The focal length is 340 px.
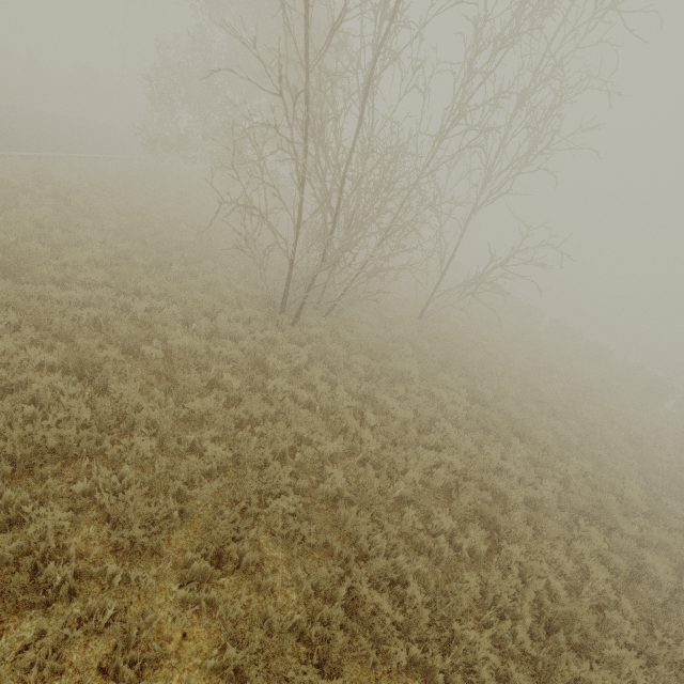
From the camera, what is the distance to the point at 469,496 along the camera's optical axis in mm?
6855

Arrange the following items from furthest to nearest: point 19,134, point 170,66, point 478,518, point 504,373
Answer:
point 170,66
point 19,134
point 504,373
point 478,518

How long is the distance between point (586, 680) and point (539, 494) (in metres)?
4.18

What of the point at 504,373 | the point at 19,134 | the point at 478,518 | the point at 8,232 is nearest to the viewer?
the point at 478,518

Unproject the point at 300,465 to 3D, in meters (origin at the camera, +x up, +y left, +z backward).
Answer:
(-2.27, 0.76, -6.28)

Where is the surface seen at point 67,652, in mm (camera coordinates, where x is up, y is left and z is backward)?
(-2991, 2641, -3295)

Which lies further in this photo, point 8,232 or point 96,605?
point 8,232

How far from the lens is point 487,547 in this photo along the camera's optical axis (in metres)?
6.53

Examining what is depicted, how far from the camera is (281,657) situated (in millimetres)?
3670

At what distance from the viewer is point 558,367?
1889 cm

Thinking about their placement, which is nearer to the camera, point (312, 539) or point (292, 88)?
point (312, 539)

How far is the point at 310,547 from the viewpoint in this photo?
5.09 metres

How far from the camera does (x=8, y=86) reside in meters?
23.8

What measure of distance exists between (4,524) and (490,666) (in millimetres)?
6385

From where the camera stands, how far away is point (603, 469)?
10484mm

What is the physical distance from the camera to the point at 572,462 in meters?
10.3

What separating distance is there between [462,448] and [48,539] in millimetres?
7247

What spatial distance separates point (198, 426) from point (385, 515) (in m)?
3.65

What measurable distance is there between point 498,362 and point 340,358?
9603 mm

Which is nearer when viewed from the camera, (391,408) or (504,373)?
(391,408)

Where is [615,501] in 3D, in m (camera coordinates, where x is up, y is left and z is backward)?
(-4.20, -7.19, -9.00)

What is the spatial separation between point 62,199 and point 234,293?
7594 millimetres

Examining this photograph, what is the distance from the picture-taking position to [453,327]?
18219 mm
